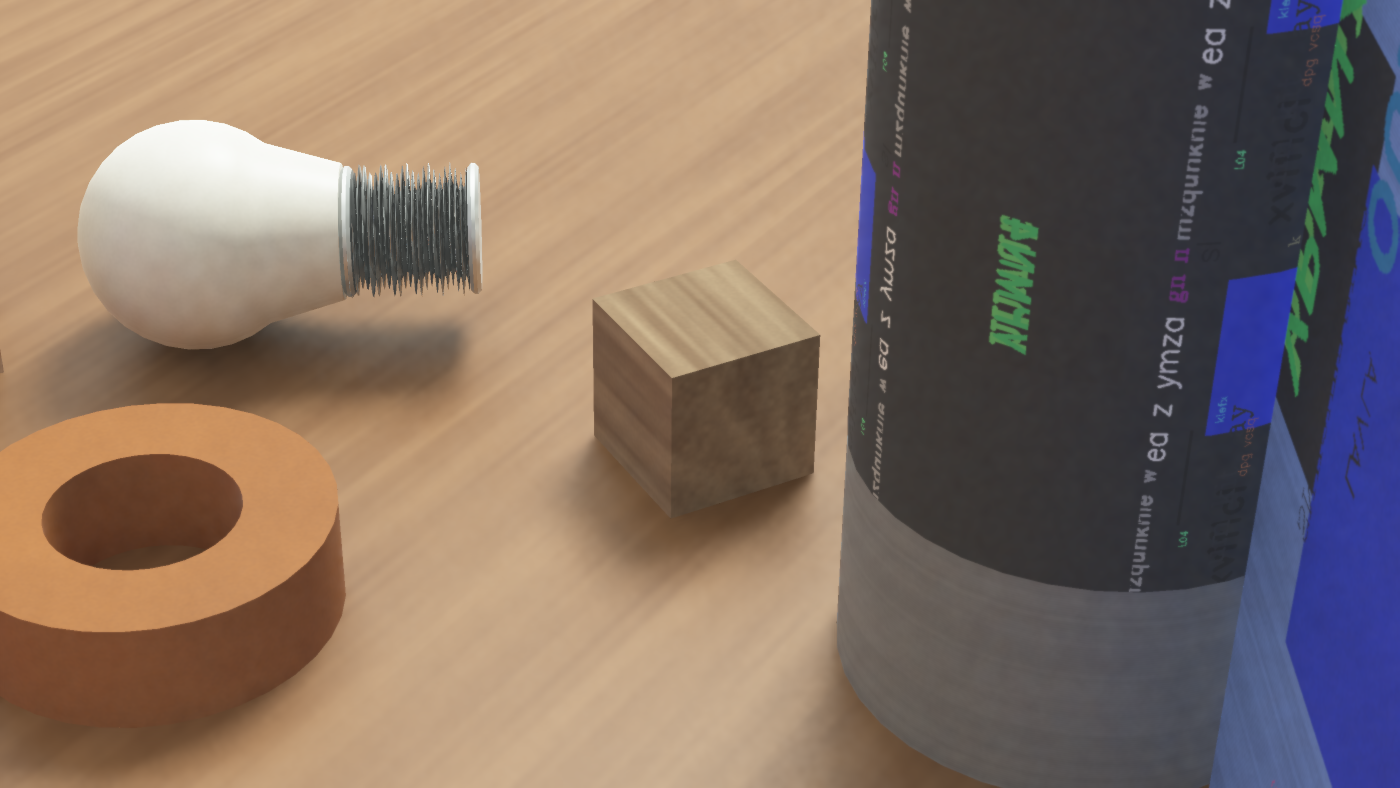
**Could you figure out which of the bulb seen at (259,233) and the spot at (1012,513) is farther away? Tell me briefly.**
Probably the bulb seen at (259,233).

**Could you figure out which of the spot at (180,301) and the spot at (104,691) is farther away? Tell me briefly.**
Probably the spot at (180,301).

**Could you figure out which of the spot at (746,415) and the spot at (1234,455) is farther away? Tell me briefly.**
Probably the spot at (746,415).

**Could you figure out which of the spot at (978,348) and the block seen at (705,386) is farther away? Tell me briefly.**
Probably the block seen at (705,386).

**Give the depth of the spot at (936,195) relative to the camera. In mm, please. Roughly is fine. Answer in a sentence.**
Its depth is about 332 mm.

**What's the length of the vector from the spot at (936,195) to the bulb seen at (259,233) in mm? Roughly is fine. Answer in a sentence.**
They're about 165 mm apart.

